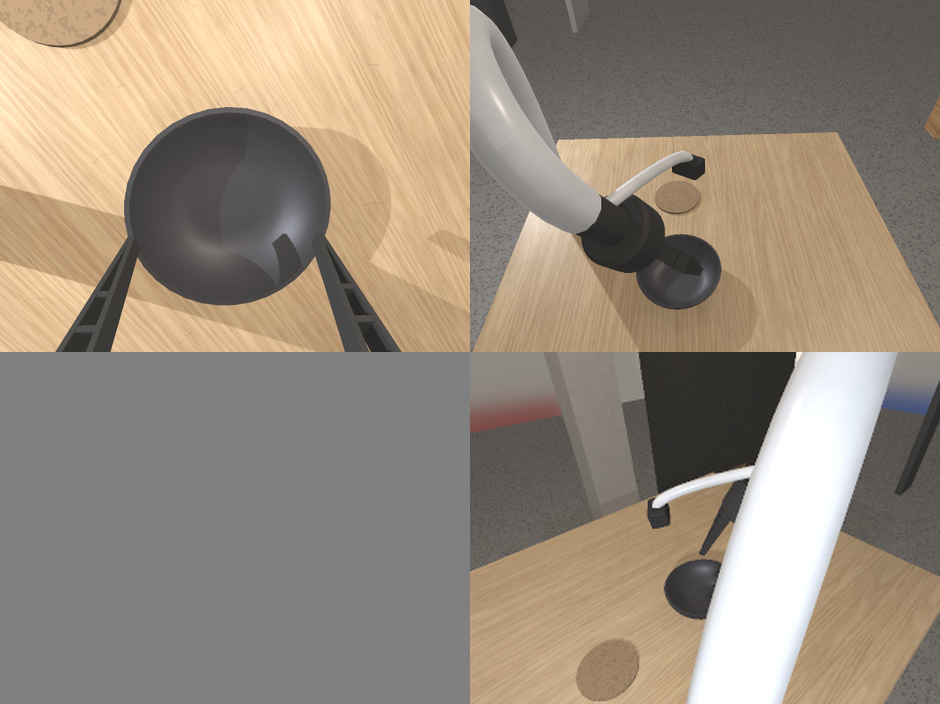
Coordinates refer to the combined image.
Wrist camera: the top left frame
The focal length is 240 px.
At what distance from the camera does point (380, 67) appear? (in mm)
180 mm
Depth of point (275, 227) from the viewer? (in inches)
7 in
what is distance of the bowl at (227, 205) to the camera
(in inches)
7 in
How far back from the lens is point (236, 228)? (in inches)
7 in
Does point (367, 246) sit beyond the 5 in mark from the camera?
Yes
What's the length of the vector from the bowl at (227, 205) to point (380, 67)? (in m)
0.15 m
